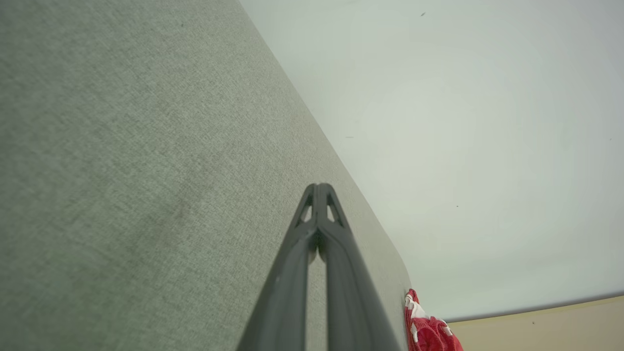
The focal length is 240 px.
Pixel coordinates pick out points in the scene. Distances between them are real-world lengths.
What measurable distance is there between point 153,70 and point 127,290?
0.120 meters

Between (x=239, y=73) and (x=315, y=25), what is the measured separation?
0.283m

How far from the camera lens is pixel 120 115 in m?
0.117

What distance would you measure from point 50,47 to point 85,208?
0.073 m

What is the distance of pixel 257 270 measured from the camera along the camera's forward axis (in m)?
0.173

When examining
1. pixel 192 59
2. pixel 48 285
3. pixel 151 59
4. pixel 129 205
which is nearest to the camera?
pixel 48 285

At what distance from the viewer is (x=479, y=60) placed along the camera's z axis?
1.501ft

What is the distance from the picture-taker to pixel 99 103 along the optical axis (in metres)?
0.110

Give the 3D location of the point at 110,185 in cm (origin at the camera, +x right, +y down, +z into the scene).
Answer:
(-9.1, 0.5, 10.6)

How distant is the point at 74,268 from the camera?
0.089m

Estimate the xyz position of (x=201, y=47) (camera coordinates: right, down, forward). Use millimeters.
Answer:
(-88, -102, 188)

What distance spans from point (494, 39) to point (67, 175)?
61.7 centimetres

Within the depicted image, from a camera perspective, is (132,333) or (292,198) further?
(292,198)

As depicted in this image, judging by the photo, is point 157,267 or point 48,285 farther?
point 157,267

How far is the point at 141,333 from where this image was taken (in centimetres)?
10.3

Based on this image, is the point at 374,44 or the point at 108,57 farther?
the point at 374,44

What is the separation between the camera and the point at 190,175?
5.66 inches

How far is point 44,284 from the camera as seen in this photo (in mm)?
80

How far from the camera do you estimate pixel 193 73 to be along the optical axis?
171 mm

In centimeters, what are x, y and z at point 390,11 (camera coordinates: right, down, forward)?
(14.0, -29.4, 41.6)

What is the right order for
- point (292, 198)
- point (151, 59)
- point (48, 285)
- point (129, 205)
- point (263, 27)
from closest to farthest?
point (48, 285) < point (129, 205) < point (151, 59) < point (292, 198) < point (263, 27)

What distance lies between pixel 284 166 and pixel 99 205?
0.540ft

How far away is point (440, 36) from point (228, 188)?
487mm
